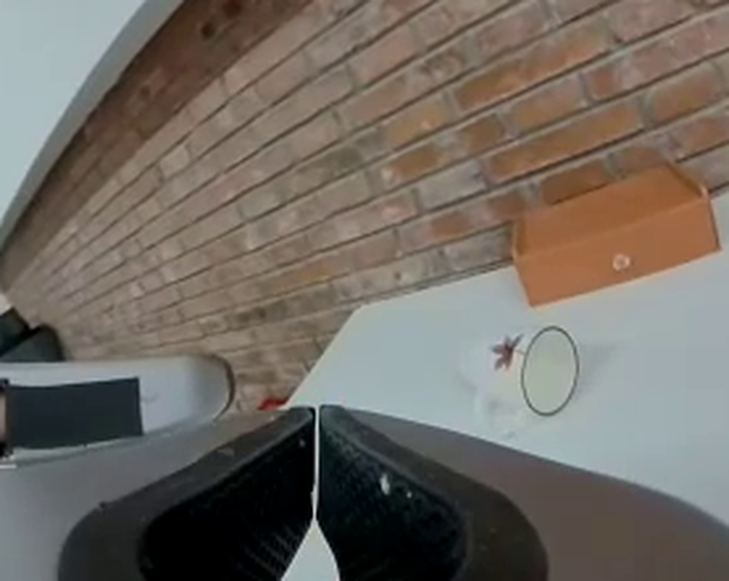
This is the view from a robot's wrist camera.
**Need the farther of the point at (9, 172) and the cup seen at (530, 369) from the camera. Tell me briefly.**
The point at (9, 172), by depth.

**Estimate the camera's range to the point at (538, 9). (in centimetres) Tell me briefly.**
Roughly 44.2cm from the viewpoint.

**Please determine how far apart the cup seen at (530, 369) and the point at (648, 435) are. (in centimetres) Tell me briefly.**
Looks like 11.0cm.

